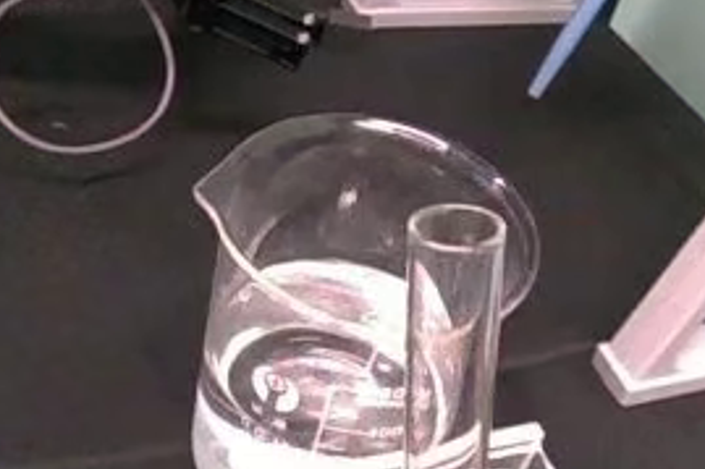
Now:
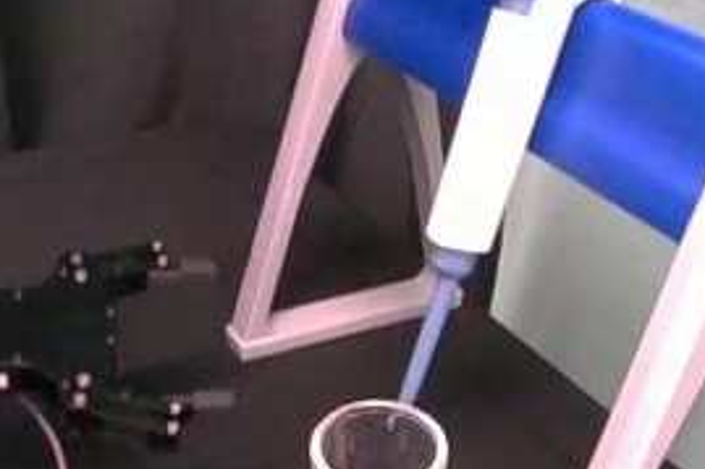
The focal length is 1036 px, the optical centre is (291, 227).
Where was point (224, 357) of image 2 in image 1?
[342, 16]
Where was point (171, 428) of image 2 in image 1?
[301, 38]
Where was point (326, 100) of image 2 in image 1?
out of view
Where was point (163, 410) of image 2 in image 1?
[295, 18]
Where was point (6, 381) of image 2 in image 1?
out of view
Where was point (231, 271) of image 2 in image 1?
out of view
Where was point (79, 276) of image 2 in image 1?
out of view
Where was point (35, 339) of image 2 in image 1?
out of view
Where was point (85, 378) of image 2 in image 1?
out of view
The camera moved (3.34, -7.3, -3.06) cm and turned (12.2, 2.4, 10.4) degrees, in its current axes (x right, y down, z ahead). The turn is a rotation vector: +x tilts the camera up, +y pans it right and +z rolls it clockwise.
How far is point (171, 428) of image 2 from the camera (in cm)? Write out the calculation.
Same point in image 1: (301, 38)
Lens distortion: small
Corrected for the turn = (301, 38) rotated by (-12.2, -2.4, -10.4) degrees = (244, 265)
Shift in y = 265 − 428 = -163 px
Pixels from centre = 265 − 227 = 38 px
Depth = (focal length × move down − pixels from centre × move ahead) / shift = (1036 × (-7.3) − 38 × (-3.06)) / (-163) = (-7562.8 − (-116.28)) / (-163) = -7446.52 / (-163) = 45.7 cm
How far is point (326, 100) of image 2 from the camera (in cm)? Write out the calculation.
Same point in image 1: out of view, so can't triangulate
Depth ≈ 58.5 cm
